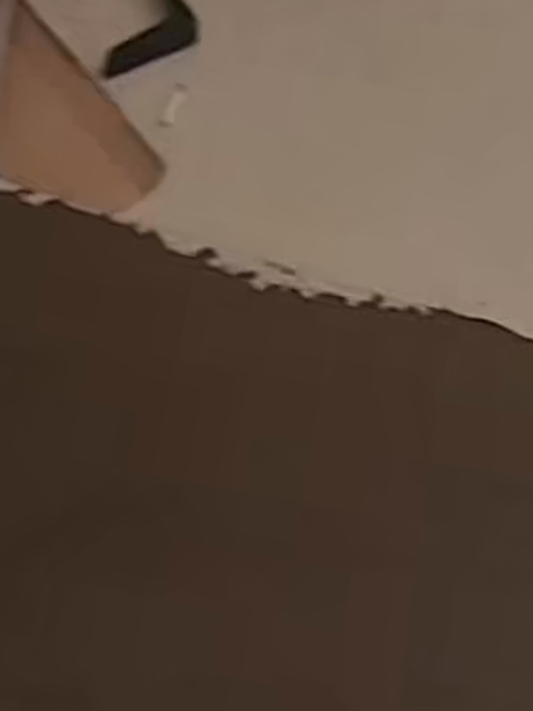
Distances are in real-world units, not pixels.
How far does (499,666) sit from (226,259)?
0.331m

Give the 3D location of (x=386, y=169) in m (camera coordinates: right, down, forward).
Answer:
(0.085, -0.133, 0.813)

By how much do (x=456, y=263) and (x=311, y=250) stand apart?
102 millimetres

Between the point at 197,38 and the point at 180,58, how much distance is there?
1.7cm

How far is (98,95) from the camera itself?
2.404 feet

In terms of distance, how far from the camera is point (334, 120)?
807mm

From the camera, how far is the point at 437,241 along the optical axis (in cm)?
80.9

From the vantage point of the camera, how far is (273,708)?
793 millimetres

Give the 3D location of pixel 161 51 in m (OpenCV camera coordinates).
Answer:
(-0.073, -0.208, 0.765)

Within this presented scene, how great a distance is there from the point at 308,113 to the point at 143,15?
13.5 centimetres

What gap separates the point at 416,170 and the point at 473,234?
2.40 inches

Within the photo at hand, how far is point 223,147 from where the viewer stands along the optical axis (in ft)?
2.589

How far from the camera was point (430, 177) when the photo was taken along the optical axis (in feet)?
2.669

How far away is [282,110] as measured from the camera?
2.619ft

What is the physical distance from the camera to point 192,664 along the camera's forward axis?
80.1 centimetres

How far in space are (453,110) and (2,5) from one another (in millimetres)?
323

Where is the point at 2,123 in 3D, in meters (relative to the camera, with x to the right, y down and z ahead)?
(-0.171, -0.150, 0.718)

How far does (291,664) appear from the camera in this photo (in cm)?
80.2
